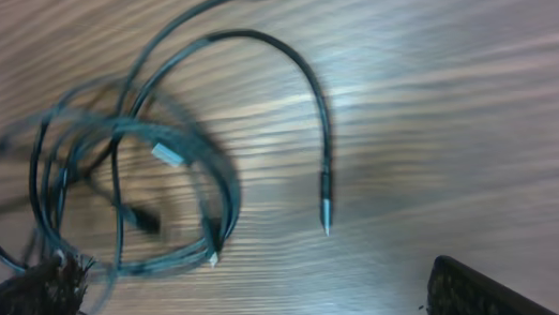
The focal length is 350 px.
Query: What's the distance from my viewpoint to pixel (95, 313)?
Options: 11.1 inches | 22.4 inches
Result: 11.1 inches
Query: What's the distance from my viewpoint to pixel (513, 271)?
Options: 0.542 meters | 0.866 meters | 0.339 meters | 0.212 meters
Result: 0.212 meters
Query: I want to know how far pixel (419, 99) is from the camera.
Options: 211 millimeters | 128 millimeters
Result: 211 millimeters
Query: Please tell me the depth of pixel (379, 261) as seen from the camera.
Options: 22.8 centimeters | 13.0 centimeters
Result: 22.8 centimeters
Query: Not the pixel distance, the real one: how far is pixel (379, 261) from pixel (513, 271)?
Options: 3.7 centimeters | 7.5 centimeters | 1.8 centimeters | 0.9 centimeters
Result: 7.5 centimeters
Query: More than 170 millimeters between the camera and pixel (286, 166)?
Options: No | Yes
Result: Yes
